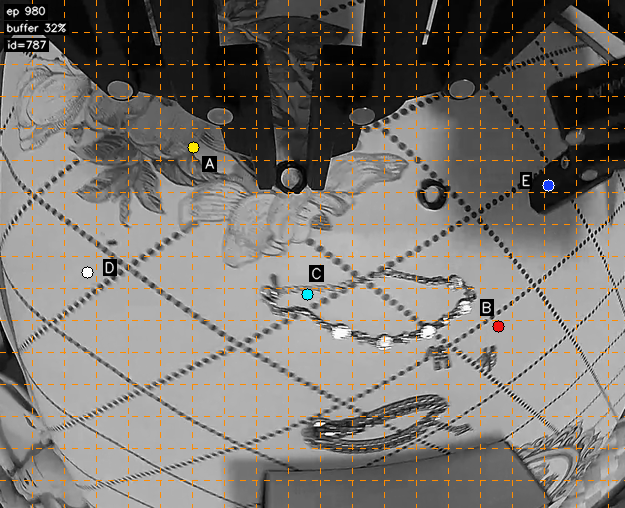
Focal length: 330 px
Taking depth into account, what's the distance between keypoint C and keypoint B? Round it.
11 cm
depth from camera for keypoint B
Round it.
16 cm
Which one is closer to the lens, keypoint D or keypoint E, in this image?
Keypoint E
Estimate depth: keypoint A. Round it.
12 cm
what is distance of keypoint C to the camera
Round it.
14 cm
